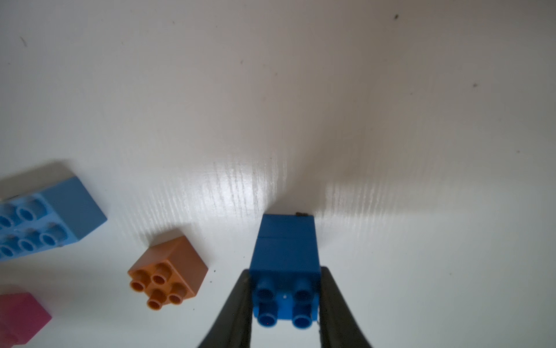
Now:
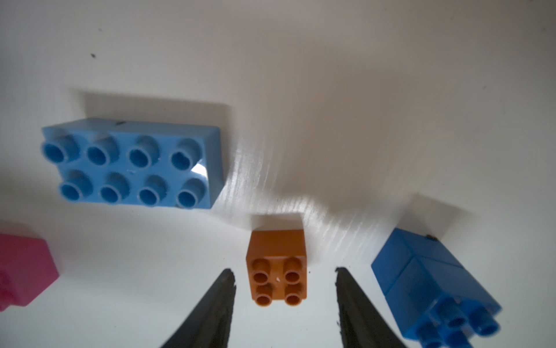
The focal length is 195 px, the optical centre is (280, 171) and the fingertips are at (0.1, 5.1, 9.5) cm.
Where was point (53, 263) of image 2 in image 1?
[43, 309]
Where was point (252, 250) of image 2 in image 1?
[135, 265]
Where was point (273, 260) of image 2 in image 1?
[148, 269]
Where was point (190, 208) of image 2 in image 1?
[59, 246]
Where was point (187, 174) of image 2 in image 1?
[45, 221]
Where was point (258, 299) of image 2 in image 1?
[150, 304]
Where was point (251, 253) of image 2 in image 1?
[134, 267]
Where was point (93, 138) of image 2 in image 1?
out of view
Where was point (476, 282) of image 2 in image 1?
[307, 252]
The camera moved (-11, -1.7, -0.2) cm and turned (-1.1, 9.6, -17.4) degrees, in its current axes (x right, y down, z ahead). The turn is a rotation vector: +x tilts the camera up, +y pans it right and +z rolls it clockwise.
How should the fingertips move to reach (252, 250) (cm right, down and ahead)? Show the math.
Match in image 1: (135, 265)
Lens distortion: small
Without the rotation = (135, 265) rotated by (1.1, -9.6, 17.4) degrees = (52, 215)
Parallax in x = 52 − 252 = -200 px
Pixels from centre = 52 − 280 = -228 px
Depth = (focal length × move right − pixels from centre × move ahead) ÷ parallax = (195 × (-11) − (-228) × (-0.2)) ÷ (-200) = (-2145 − 45.6) ÷ (-200) = -2190.6 ÷ (-200) = 11.0 cm
Right of the camera ≈ -1.6 cm
Down from the camera ≈ 4.1 cm
Offset = (right, down, depth) − fingertips = (-1.6, 4.1, 11.0) − (0.1, 5.1, 9.5) = (-1.7, -1.0, 1.5) cm
Would closing now pinch that exact spot? no
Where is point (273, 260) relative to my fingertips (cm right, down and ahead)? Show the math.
Match in image 1: (148, 269)
Lens distortion: small
Without the rotation = (148, 269) rotated by (1.1, -9.6, 17.4) degrees = (67, 224)
Parallax in x = 67 − 273 = -206 px
Pixels from centre = 67 − 280 = -213 px
Depth = (focal length × move right − pixels from centre × move ahead) ÷ parallax = (195 × (-11) − (-213) × (-0.2)) ÷ (-206) = (-2145 − 42.6) ÷ (-206) = -2187.6 ÷ (-206) = 10.6 cm
Right of the camera ≈ -0.4 cm
Down from the camera ≈ 4.5 cm
Offset = (right, down, depth) − fingertips = (-0.4, 4.5, 10.6) − (0.1, 5.1, 9.5) = (-0.5, -0.6, 1.1) cm
Would closing now pinch that exact spot? maybe
